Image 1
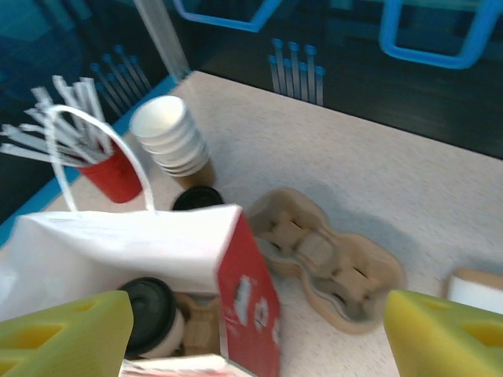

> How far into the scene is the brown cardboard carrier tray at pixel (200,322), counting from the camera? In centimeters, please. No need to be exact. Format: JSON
{"estimate_cm": 41}
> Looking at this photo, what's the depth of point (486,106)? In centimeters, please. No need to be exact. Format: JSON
{"estimate_cm": 46}
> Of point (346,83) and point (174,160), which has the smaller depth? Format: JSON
{"estimate": "point (174,160)"}
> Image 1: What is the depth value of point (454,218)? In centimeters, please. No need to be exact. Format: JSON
{"estimate_cm": 47}
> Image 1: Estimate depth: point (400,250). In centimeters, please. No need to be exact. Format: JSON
{"estimate_cm": 45}
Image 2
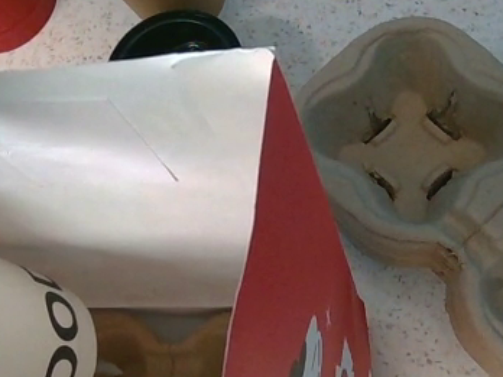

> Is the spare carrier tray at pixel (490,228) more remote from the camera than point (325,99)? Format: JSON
{"estimate": false}
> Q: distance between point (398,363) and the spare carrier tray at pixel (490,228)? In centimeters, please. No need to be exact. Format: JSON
{"estimate_cm": 11}
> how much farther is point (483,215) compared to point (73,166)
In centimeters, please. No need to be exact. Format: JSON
{"estimate_cm": 10}
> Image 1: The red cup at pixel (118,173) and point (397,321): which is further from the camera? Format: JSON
{"estimate": "red cup at pixel (118,173)"}
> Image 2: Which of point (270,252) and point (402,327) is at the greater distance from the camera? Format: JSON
{"estimate": "point (402,327)"}
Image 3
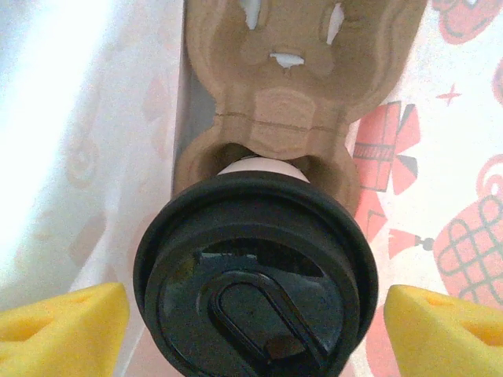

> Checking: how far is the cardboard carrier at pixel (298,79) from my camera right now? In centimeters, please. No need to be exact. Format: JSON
{"estimate_cm": 17}
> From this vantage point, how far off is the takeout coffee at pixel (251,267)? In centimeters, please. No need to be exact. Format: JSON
{"estimate_cm": 9}
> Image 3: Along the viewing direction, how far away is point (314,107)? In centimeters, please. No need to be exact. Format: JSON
{"estimate_cm": 16}
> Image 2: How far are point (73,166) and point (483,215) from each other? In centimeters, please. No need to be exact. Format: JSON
{"estimate_cm": 18}
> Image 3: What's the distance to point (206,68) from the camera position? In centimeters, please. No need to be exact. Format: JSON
{"estimate_cm": 15}
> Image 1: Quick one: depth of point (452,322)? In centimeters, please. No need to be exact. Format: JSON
{"estimate_cm": 7}
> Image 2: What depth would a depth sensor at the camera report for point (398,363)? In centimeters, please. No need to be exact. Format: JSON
{"estimate_cm": 32}
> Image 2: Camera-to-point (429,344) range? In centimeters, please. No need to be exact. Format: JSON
{"estimate_cm": 31}
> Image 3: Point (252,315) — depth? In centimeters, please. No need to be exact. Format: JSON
{"estimate_cm": 9}
